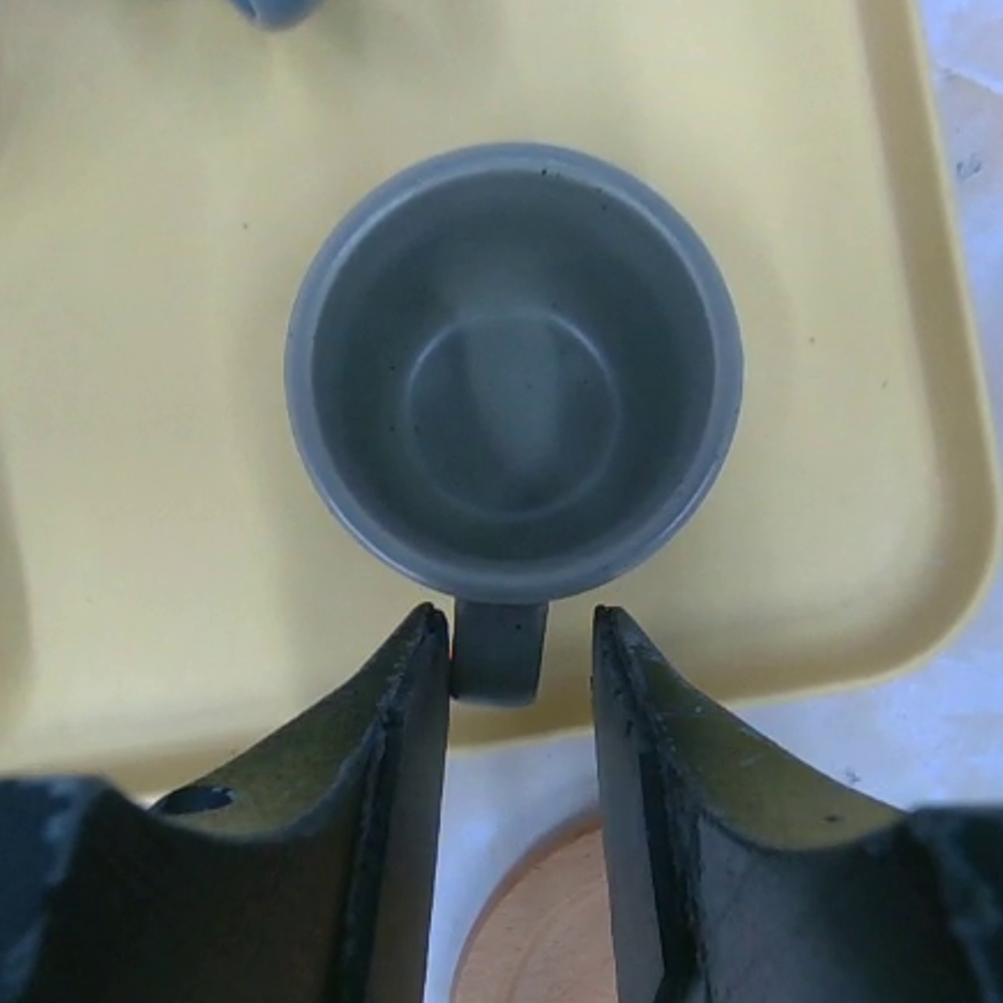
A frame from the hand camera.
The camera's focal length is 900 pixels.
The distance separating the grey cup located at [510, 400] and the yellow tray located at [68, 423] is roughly 0.094 m.
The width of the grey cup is 0.065 m.
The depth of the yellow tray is 0.181 m.
